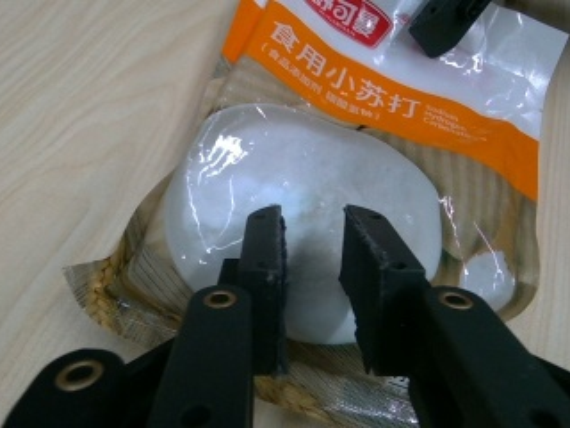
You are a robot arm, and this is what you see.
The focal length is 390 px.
If I'm looking through this camera, how far away is the spot at x=332, y=307 (inches)?

Approximately 3.9 inches.

Which is more close to camera, the spot at x=273, y=368 or the spot at x=398, y=47?

The spot at x=273, y=368.

Work out how far the spot at x=332, y=307 is from the spot at x=273, y=368. Give it in inches.

Approximately 1.1 inches.

Is the spot at x=499, y=40 or is the spot at x=225, y=279 the farther one from the camera?

The spot at x=499, y=40.

